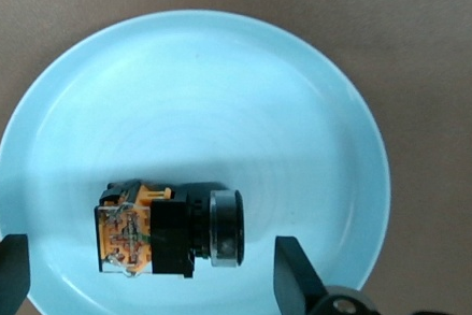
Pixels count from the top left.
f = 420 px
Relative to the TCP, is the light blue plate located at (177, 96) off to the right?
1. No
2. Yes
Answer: 2.
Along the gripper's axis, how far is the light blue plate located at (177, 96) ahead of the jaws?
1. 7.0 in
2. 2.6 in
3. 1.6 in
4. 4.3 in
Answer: 3.
